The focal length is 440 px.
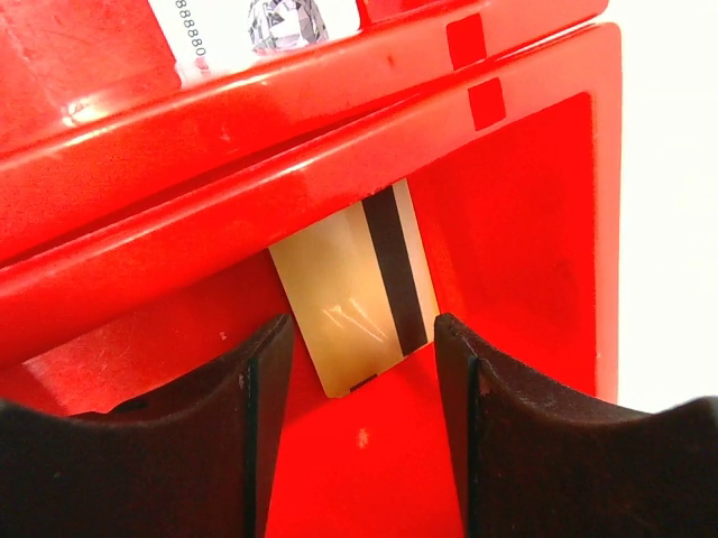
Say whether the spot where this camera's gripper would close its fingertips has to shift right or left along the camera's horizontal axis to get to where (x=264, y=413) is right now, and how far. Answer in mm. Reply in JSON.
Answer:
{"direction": "left", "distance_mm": 24}

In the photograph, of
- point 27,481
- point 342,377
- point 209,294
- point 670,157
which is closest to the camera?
point 27,481

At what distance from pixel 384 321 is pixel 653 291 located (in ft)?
0.651

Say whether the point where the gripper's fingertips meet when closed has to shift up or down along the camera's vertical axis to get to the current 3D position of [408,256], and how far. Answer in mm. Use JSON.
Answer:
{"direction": "up", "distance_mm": 23}

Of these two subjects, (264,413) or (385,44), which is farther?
(264,413)

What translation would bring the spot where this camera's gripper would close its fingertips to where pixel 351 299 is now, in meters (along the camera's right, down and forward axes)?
(-0.004, -0.007, 0.008)

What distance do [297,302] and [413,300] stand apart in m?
0.047

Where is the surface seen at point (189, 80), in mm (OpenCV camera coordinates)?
(-46, -51, 114)

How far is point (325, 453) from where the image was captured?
0.544ft

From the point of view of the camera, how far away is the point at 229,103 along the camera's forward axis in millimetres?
55

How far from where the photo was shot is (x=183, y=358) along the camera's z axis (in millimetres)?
137

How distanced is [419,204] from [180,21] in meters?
0.088

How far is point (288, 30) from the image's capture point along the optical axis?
121mm

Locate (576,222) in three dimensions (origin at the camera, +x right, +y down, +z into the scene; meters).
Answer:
(0.048, -0.012, 0.101)

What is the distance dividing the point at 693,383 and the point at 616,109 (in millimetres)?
349

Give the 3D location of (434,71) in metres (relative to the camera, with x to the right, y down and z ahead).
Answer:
(0.010, -0.030, 0.065)

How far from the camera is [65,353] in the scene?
0.395ft

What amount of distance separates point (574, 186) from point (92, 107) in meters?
0.115

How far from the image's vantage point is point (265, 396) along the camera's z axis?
0.110 m

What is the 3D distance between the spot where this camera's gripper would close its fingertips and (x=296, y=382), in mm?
34

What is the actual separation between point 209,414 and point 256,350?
0.117 ft

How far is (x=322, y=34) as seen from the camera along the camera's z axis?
125 mm

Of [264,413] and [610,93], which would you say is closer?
[610,93]

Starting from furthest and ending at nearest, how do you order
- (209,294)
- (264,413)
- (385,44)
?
(209,294)
(264,413)
(385,44)

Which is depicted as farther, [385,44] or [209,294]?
[209,294]

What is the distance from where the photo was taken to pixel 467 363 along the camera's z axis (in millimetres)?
104

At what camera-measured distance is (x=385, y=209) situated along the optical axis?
0.498 ft
